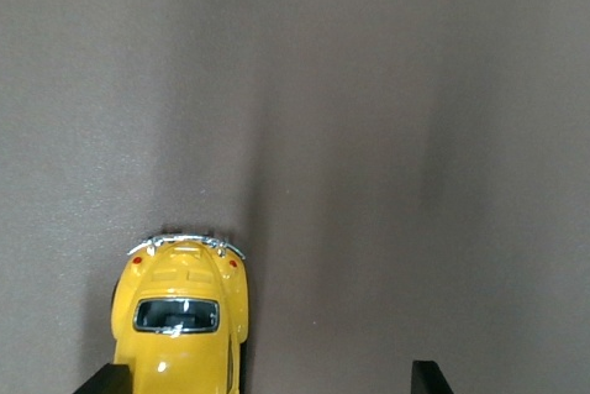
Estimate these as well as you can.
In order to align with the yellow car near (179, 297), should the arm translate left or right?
left

